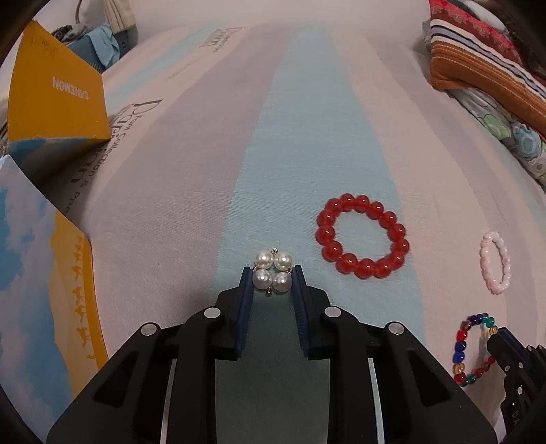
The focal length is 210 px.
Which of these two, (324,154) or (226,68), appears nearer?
(324,154)

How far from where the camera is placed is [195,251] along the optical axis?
0.141m

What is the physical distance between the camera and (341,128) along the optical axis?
0.223 meters

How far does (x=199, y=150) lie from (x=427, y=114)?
0.410 metres

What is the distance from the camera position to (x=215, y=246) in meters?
0.143

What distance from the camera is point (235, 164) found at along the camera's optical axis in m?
0.185

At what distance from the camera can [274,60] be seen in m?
0.360

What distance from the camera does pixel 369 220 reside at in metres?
0.155

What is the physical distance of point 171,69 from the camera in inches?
14.72

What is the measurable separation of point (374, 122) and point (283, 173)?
6.71 inches

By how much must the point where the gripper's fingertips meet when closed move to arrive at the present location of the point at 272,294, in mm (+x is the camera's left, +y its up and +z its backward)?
(-1, -9, 4)

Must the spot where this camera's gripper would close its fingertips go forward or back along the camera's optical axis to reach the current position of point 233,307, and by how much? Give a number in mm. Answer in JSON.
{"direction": "back", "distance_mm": 48}

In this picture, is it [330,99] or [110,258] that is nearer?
[110,258]

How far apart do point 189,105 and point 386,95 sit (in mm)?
347

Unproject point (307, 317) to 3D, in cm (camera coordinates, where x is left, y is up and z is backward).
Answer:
(-1.4, -3.7, -7.7)

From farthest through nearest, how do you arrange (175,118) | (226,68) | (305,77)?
(226,68), (305,77), (175,118)

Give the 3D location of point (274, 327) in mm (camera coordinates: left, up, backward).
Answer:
(-2, -62, -116)

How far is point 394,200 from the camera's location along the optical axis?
16.7 cm

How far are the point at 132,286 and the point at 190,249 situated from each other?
0.054 metres

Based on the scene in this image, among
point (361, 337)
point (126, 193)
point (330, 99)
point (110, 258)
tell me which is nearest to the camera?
point (361, 337)

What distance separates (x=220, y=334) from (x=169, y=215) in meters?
0.117

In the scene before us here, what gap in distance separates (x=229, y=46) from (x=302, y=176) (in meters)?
0.564

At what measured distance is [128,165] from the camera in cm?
19.1

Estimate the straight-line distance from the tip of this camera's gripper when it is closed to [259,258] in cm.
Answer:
1.6

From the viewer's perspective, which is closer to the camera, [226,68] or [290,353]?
[290,353]

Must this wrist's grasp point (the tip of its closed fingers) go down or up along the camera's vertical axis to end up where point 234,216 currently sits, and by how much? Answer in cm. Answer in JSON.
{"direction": "up", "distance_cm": 4.1}

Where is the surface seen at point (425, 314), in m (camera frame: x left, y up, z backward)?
(-0.114, -0.066, -0.114)
